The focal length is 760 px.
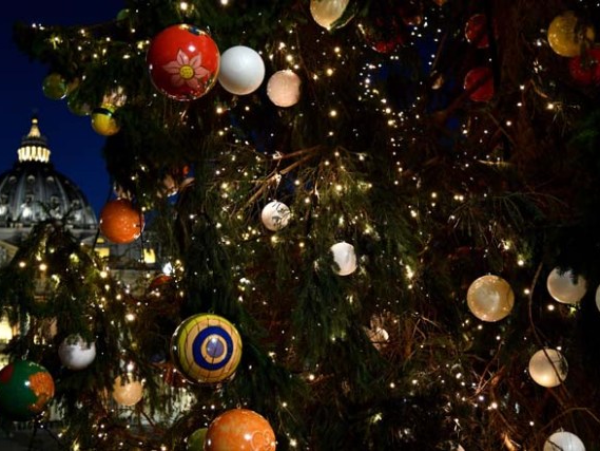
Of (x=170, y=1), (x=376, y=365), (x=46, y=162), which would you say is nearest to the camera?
(x=170, y=1)

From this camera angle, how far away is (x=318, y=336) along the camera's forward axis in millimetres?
4035

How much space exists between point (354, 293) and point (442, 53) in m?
2.43

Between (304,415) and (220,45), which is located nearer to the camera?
(220,45)

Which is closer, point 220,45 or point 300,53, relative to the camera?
point 220,45

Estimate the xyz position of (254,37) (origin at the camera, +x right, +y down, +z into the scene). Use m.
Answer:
(-0.22, -0.93, 3.78)

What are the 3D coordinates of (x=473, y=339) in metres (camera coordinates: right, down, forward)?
(1.03, 0.67, 4.53)

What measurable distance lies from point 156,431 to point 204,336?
280cm

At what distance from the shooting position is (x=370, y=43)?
180 inches

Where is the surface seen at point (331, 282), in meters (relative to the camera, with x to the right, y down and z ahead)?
(0.17, 0.30, 4.08)

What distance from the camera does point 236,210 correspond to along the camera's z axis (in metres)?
4.89

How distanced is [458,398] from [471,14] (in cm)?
251

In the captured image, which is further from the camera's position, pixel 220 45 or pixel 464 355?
pixel 464 355

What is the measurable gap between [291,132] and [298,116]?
366mm

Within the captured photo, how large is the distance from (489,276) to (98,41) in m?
2.22

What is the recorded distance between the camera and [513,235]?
4.06 metres

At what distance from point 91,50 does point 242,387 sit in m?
1.84

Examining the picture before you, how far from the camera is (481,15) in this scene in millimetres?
4893

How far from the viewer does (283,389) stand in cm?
330

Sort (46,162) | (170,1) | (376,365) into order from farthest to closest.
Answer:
(46,162)
(376,365)
(170,1)

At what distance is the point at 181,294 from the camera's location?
3710 mm

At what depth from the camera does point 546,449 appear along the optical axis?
3637mm

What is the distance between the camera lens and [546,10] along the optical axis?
4.53 meters
